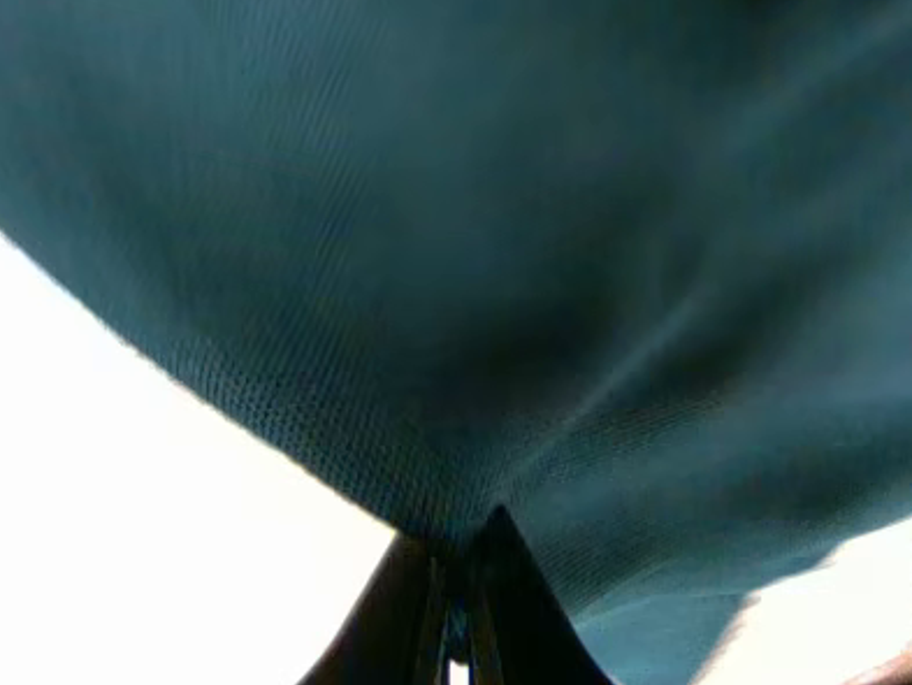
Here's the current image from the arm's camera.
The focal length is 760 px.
horizontal and vertical end effector correction for the cloth seen at <627, 179>: 3 cm right, 3 cm up
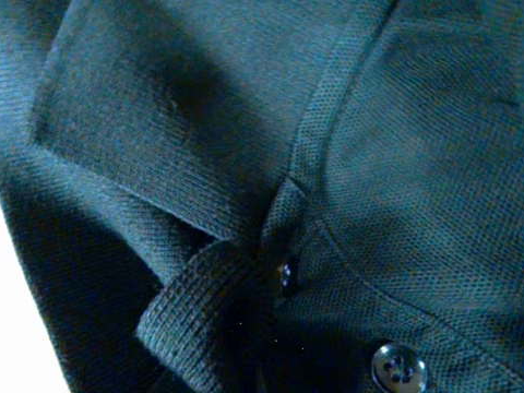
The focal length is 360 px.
horizontal and vertical end effector correction for the cloth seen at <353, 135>: 3 cm right, 5 cm up
